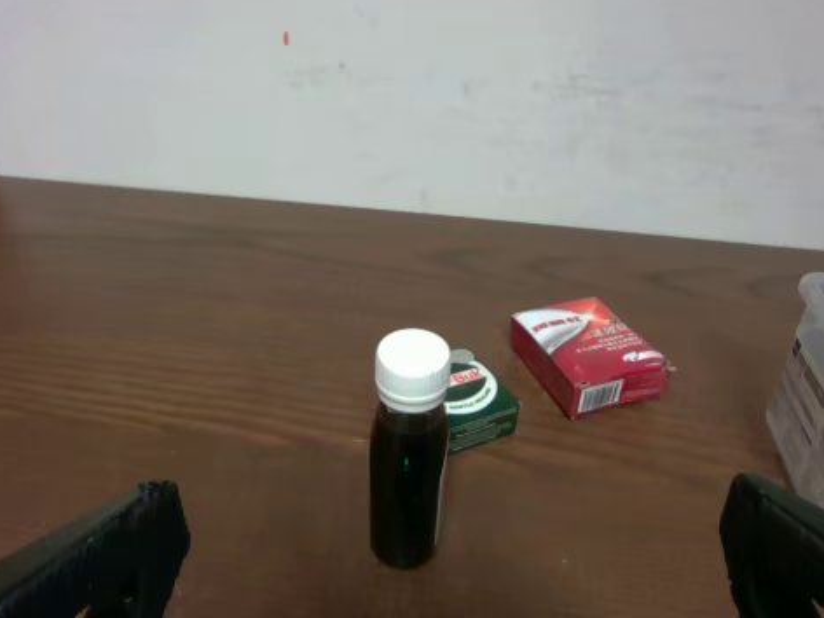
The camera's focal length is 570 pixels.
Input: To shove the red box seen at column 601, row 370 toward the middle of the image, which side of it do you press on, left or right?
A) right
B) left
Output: A
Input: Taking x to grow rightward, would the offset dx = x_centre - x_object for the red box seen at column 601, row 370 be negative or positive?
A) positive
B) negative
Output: B
